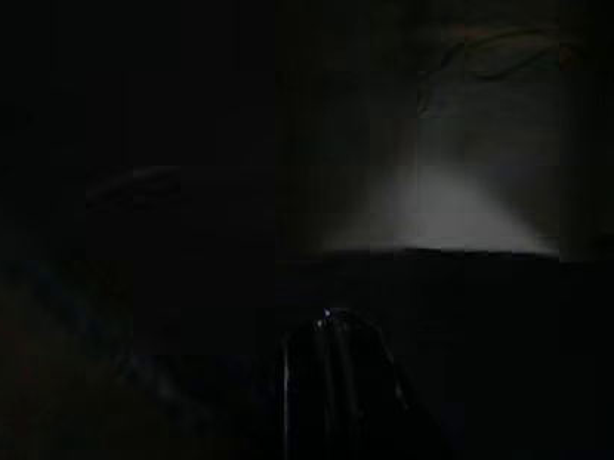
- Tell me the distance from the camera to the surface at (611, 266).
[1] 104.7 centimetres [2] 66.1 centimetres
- [1]
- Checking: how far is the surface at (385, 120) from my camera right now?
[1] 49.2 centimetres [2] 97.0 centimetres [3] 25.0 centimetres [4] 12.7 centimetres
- [2]
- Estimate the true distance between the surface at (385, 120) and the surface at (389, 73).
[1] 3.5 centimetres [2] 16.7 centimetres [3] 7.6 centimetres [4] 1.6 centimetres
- [3]
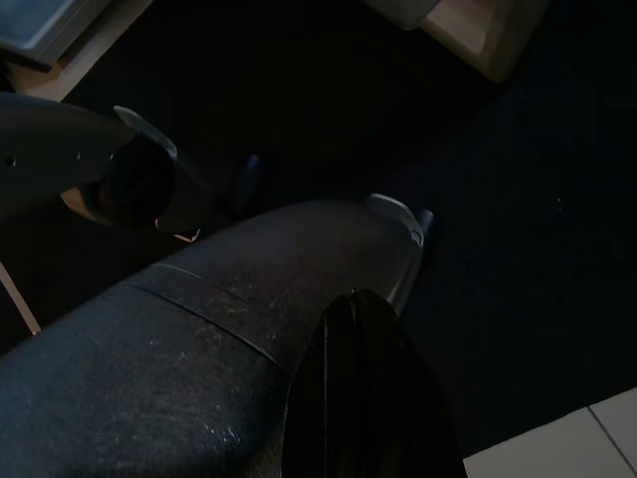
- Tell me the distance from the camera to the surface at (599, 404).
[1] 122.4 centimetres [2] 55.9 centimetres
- [2]
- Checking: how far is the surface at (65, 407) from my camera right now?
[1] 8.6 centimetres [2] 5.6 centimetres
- [1]
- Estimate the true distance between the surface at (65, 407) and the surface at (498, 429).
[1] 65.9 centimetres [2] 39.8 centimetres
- [1]
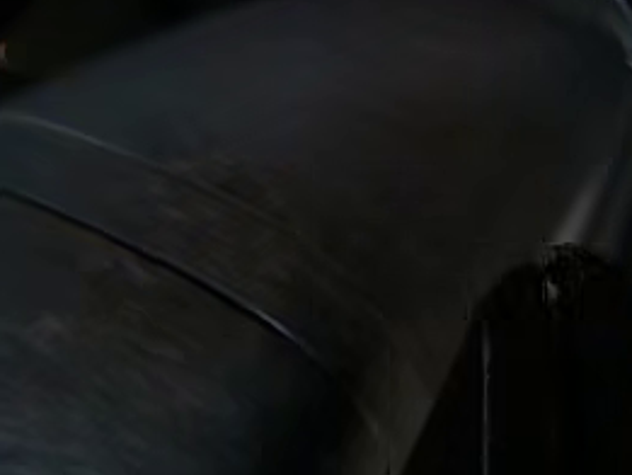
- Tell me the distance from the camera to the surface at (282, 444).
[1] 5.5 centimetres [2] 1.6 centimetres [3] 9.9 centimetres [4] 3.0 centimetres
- [3]
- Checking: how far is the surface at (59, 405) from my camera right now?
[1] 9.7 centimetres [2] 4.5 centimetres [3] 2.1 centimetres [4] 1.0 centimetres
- [1]
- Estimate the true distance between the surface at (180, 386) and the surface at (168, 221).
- 2.1 centimetres.
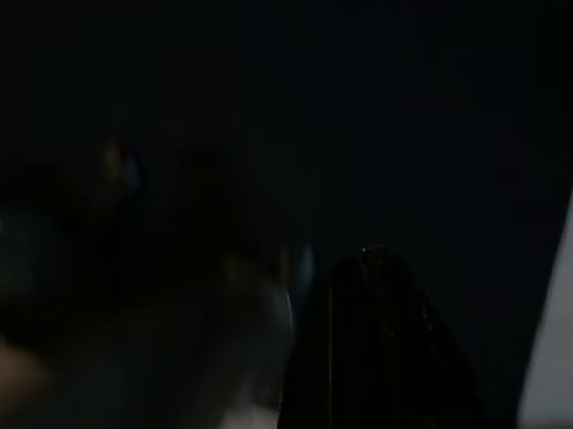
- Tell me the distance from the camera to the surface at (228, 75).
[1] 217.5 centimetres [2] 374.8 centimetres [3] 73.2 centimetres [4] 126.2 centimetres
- [3]
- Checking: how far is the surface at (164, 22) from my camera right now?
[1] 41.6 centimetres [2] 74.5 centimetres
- [2]
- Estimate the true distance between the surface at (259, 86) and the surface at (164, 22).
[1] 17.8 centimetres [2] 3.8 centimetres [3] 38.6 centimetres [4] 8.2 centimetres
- [1]
